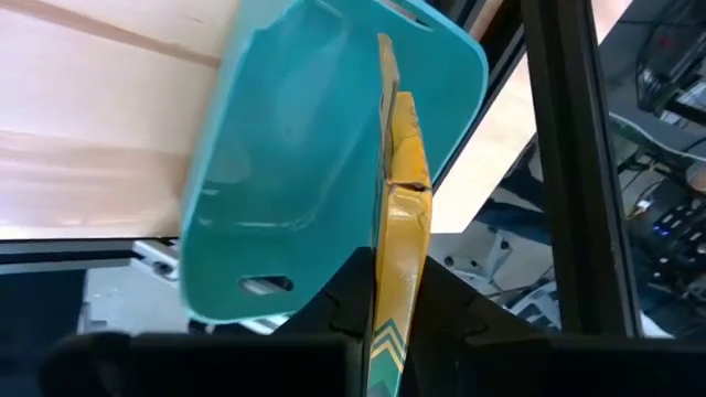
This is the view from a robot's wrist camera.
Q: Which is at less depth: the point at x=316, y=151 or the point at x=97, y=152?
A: the point at x=97, y=152
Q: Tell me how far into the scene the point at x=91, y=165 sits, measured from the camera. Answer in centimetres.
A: 15.5 centimeters
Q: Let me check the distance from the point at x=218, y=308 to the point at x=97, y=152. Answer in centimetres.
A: 8.7 centimeters
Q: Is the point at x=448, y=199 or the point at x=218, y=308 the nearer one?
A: the point at x=218, y=308
